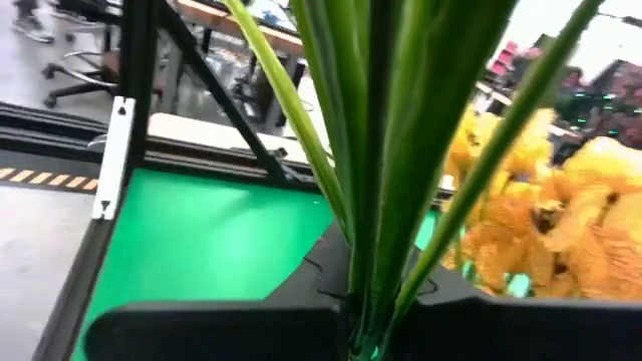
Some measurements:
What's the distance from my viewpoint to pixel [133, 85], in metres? 0.400m.
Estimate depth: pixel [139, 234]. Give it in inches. 14.9in.
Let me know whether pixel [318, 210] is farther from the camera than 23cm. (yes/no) Yes.
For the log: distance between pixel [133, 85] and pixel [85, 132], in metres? 0.128m.
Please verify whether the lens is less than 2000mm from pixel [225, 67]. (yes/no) No.
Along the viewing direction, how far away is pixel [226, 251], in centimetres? 40.6cm.
